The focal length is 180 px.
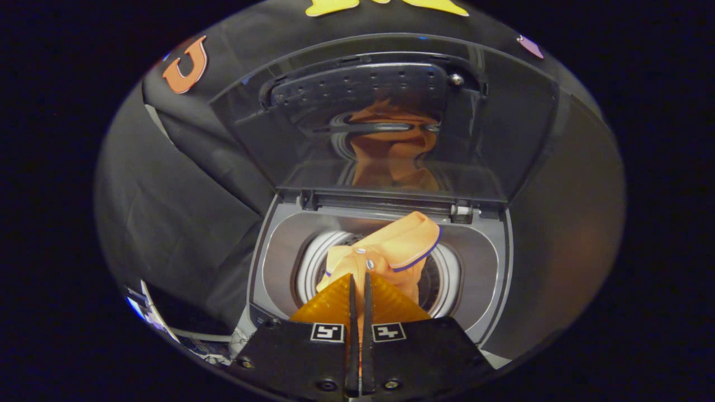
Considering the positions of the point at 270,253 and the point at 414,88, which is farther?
the point at 270,253

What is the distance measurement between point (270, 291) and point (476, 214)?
13.01 inches

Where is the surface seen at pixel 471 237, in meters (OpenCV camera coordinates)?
(0.147, 0.053, 0.207)

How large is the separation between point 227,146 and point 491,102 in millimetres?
867

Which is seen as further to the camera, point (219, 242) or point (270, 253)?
point (219, 242)

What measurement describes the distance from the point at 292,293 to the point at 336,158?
280mm

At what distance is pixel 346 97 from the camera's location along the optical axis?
0.386 feet

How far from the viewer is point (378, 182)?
0.714 ft

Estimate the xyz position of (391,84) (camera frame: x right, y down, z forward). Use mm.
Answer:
(21, -99, 100)

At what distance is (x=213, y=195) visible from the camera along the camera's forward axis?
2.182 ft

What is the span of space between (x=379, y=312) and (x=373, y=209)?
17.9cm

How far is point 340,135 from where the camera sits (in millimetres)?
158

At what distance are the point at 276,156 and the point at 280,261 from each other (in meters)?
0.205

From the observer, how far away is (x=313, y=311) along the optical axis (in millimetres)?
80

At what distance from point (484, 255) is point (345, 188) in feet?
0.712

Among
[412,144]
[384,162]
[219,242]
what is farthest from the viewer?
[219,242]

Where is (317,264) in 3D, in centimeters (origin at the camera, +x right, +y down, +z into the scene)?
(-9.0, 13.9, 32.7)

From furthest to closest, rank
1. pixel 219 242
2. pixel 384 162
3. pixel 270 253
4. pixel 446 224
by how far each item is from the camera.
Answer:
1. pixel 219 242
2. pixel 270 253
3. pixel 446 224
4. pixel 384 162

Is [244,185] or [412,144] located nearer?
[412,144]

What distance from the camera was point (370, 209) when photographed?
0.826ft

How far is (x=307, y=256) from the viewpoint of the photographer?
0.333 meters

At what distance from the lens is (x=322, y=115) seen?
13.8 centimetres

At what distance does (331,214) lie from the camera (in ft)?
0.910
